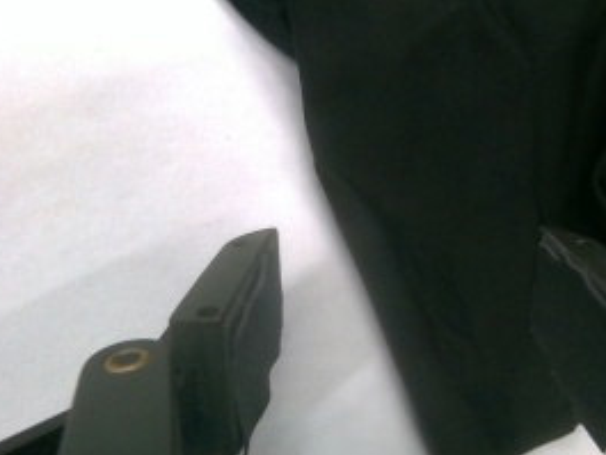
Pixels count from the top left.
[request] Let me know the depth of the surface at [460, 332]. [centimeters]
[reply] 11.9
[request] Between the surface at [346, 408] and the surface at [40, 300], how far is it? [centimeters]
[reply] 7.3
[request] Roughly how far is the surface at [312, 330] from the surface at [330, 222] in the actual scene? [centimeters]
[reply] 3.0
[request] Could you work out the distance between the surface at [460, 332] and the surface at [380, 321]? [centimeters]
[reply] 2.0
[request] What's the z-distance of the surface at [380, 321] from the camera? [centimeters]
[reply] 12.0
